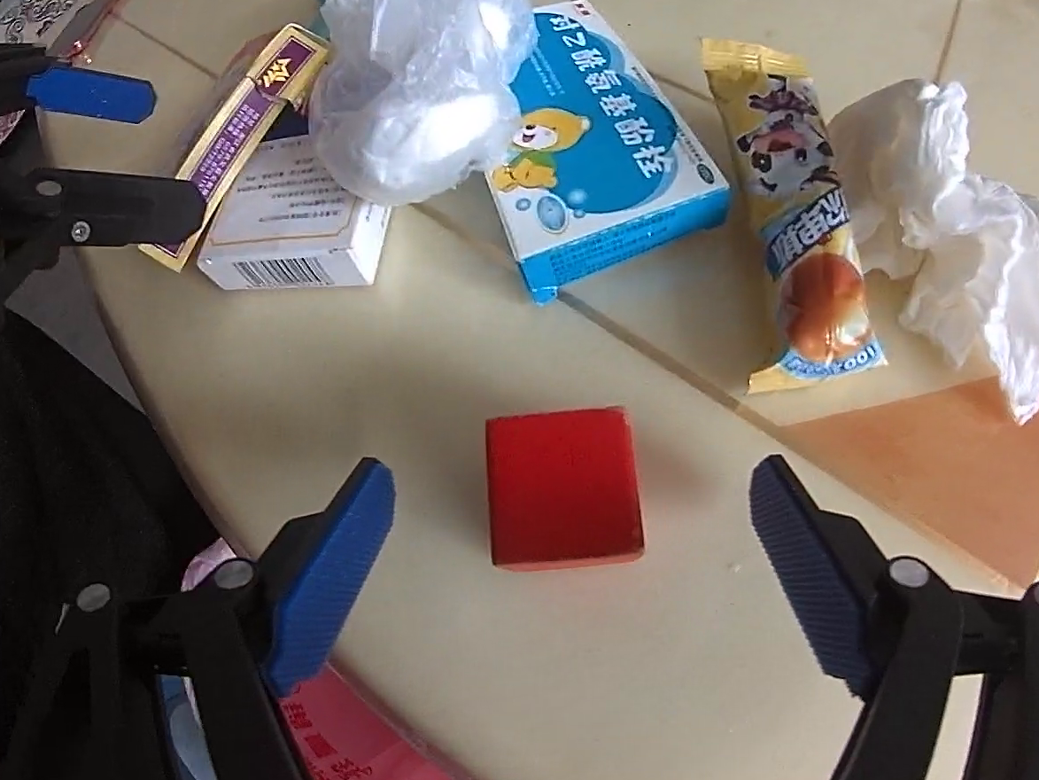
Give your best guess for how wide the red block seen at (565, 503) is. About 29 millimeters
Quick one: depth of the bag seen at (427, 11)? About 121 millimeters
